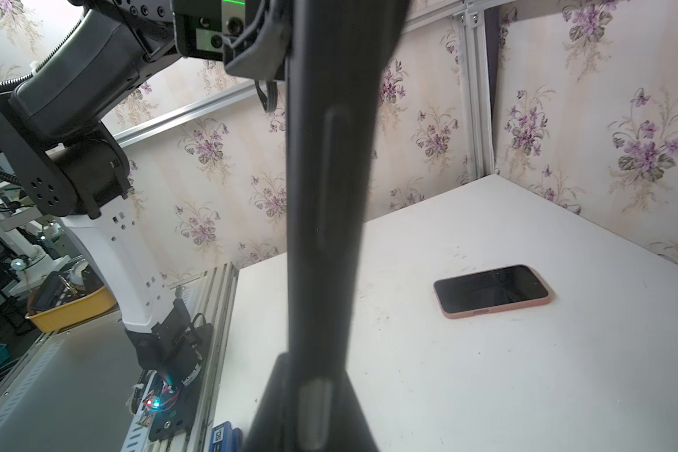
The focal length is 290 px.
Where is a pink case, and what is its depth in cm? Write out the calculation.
Position in the image: (492, 290)
Endpoints: (489, 270), (496, 312)
Span in the image = sqrt((496 - 489)^2 + (312 - 270)^2) = 43 px
True span: about 7.1 cm
Depth = focal length * true span / span in the image = 290 * 7.1 / 43 = 47.9 cm
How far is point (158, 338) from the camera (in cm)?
46.0
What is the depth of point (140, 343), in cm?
46.7
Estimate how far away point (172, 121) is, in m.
0.65
